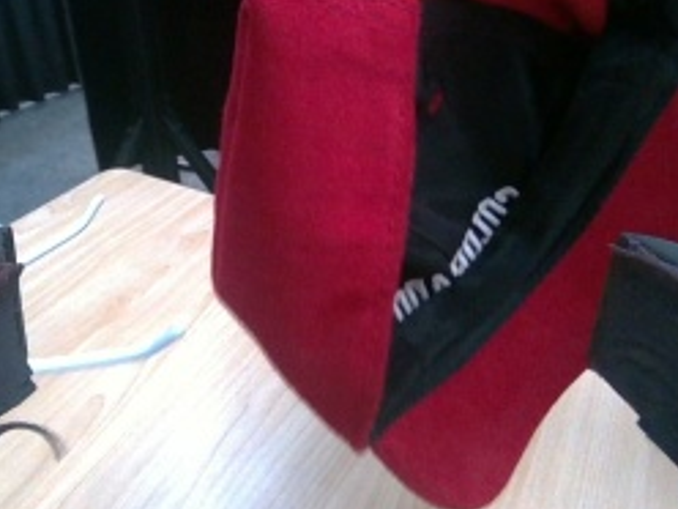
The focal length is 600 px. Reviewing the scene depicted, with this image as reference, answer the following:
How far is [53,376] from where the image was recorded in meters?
0.414

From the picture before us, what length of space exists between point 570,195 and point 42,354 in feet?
1.261

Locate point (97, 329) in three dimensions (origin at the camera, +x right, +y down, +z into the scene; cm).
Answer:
(-19.5, 6.1, 45.8)

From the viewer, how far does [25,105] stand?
2343 mm

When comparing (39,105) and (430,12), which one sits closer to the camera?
(430,12)

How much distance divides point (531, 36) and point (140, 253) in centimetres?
42.4

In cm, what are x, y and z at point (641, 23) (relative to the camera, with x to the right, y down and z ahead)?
(9.9, -7.7, 21.0)

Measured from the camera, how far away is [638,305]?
89 mm

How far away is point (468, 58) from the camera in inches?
8.44

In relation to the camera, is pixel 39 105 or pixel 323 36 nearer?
pixel 323 36

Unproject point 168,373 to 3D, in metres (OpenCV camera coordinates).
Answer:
(-0.126, 0.088, 0.427)

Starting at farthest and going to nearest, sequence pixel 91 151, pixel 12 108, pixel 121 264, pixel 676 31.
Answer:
pixel 12 108, pixel 91 151, pixel 121 264, pixel 676 31

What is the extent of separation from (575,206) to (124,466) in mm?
298

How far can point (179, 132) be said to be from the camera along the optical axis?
1.589 metres

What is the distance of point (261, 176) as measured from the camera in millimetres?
147

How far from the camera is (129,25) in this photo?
1.401 m

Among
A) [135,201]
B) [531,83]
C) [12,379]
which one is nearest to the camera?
[12,379]

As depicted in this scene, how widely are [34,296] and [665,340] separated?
50.6cm

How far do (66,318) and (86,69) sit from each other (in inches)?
46.28

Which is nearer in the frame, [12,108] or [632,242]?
[632,242]

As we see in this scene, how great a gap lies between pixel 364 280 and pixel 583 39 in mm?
135

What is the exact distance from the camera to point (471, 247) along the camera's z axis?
230 mm

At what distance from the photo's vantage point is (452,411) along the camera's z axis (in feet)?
0.768
